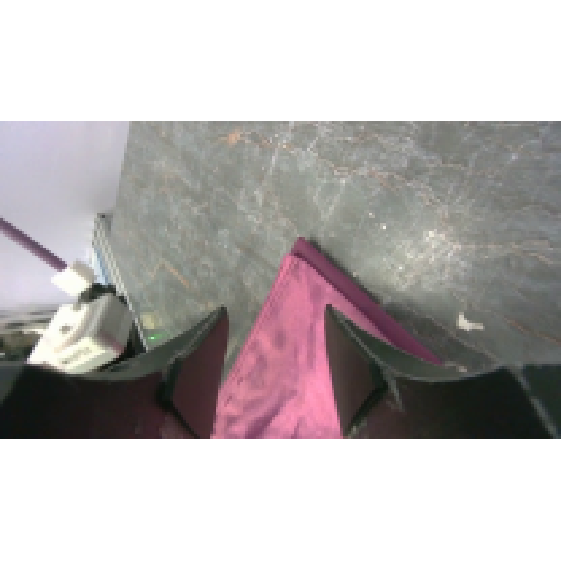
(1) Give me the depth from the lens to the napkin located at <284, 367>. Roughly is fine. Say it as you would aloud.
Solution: Nine inches
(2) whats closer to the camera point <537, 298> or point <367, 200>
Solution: Point <537, 298>
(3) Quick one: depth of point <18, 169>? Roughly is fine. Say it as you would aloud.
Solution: Eighteen inches
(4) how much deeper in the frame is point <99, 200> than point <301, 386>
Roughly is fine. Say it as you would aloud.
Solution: Fourteen inches
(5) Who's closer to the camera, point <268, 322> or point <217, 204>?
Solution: Point <268, 322>
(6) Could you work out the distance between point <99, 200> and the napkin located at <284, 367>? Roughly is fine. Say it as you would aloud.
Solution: Twenty-two inches
